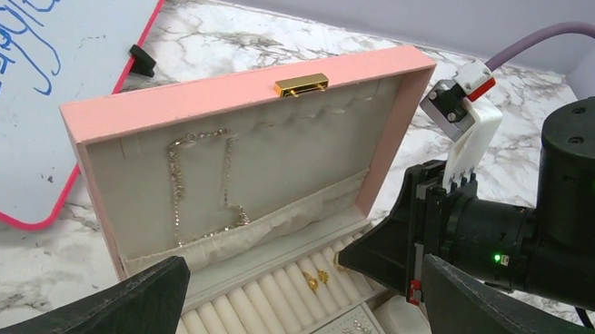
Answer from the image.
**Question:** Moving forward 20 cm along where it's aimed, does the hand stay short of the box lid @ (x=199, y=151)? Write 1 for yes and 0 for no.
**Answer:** 0

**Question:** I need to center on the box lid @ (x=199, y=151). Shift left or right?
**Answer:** left

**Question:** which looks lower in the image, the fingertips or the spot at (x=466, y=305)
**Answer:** the spot at (x=466, y=305)

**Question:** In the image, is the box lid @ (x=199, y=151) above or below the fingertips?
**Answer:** above

